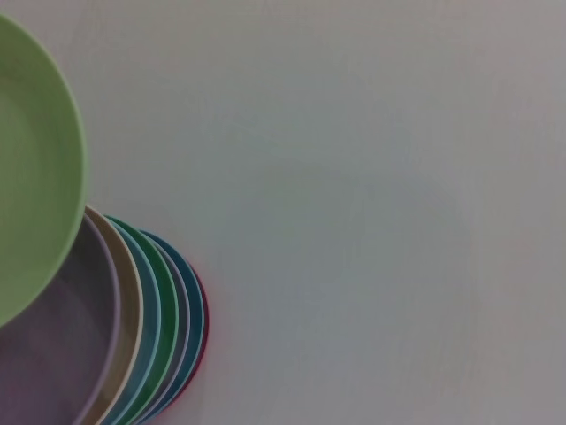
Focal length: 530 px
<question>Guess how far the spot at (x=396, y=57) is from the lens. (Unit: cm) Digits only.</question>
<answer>58.3</answer>
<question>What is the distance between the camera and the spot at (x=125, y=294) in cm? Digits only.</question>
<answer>36.0</answer>
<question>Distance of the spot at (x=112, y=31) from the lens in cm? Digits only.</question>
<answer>65.0</answer>
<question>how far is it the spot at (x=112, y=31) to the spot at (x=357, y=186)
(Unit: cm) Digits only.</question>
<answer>35.4</answer>
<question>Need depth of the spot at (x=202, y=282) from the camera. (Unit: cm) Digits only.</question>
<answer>56.1</answer>
